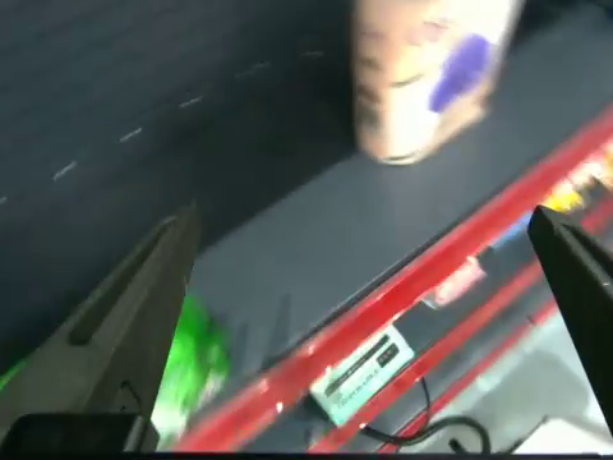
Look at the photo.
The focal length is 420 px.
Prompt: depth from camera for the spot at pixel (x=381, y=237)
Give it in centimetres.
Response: 38.6

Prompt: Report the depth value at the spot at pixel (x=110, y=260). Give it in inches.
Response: 17.3

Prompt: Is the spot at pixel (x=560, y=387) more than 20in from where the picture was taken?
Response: Yes

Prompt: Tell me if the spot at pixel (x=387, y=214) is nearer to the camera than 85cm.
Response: Yes

